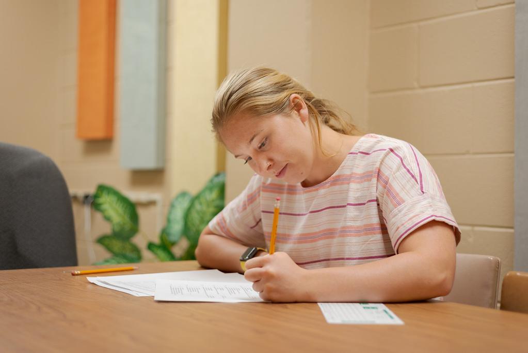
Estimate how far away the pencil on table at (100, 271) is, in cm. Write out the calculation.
Edges: (71, 273), (137, 267)
Actual size ≈ 17.0 cm
Size in pixels = √((137 − 71)² + (273 − 267)²) = 66 px
Focal length ≈ 560 px
Distance from the camera = focal length × actual size / size in pixels = 560 × 17.0 / 66 = 144.2 cm
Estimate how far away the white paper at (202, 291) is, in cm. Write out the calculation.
Edges: (155, 290), (258, 293)
Actual size ≈ 20.7 cm
Size in pixels = √((258 − 155)² + (293 − 290)²) = 103 px
Distance from the camera = focal length × actual size / size in pixels = 560 × 20.7 / 103 = 112.5 cm
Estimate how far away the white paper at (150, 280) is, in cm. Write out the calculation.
Edges: (95, 284), (242, 275)
Actual size ≈ 34.5 cm
Size in pixels = √((242 − 95)² + (284 − 275)²) = 147 px
Distance from the camera = focal length × actual size / size in pixels = 560 × 34.5 / 147 = 131.4 cm
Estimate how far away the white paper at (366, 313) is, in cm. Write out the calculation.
Edges: (322, 313), (396, 314)
Actual size ≈ 12.0 cm
Size in pixels = √((396 − 322)² + (314 − 313)²) = 74 px
Distance from the camera = focal length × actual size / size in pixels = 560 × 12.0 / 74 = 90.8 cm
